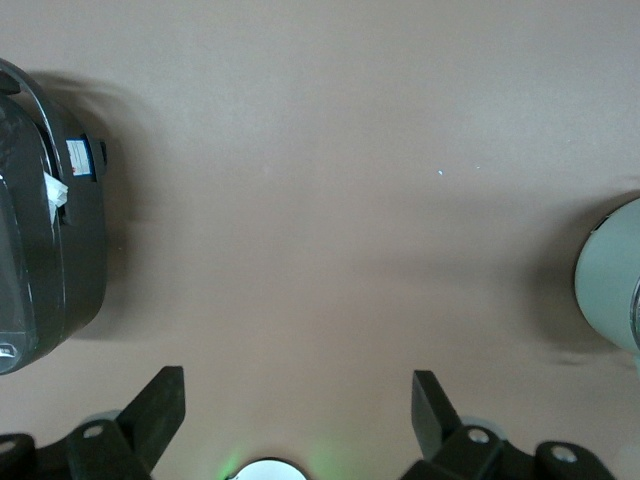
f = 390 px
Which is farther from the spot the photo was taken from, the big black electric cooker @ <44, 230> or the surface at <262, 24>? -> The surface at <262, 24>.
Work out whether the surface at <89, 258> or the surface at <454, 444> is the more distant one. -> The surface at <89, 258>.
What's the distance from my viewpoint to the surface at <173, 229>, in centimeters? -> 60.7 centimeters.
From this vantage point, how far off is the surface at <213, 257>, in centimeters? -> 61.7 centimeters.
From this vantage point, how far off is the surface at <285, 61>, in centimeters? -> 54.4 centimeters.
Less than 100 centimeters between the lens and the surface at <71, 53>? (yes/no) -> Yes.
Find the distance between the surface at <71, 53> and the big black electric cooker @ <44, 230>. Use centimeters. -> 28.2 centimeters.
